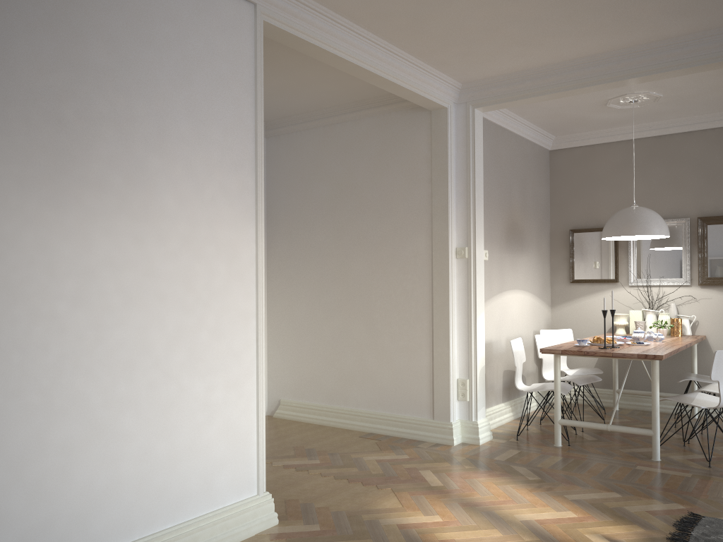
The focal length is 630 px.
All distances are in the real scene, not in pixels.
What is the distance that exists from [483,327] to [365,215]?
1.37 metres

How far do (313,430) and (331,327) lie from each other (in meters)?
0.90

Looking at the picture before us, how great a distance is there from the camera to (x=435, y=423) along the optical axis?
4903 mm

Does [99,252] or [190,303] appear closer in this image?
[99,252]

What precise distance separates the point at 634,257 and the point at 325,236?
307 centimetres

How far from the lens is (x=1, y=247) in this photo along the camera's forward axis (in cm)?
219

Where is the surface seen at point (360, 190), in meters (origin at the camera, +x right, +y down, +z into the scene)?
(-0.01, -0.78, 5.37)

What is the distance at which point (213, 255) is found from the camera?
2965mm

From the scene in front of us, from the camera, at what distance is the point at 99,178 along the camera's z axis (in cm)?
250

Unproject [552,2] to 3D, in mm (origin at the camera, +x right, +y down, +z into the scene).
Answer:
(1055, -1538, 3457)

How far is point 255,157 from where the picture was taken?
10.5 feet

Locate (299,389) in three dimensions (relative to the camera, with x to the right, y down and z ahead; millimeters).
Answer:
(-570, 1006, 5772)

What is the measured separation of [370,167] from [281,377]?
2.14 m

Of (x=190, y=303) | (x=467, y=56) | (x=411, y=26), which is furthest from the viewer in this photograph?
(x=467, y=56)

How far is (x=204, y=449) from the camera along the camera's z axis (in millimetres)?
2906

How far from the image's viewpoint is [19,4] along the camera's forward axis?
7.39 feet

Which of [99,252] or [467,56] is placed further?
[467,56]

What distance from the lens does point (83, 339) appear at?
7.99 feet

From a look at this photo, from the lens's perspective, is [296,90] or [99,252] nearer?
[99,252]

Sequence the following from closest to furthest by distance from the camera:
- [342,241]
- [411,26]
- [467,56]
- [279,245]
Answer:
1. [411,26]
2. [467,56]
3. [342,241]
4. [279,245]

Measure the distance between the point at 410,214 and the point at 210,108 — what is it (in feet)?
7.90

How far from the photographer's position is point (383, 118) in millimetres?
5230

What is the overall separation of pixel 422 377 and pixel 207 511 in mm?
2426
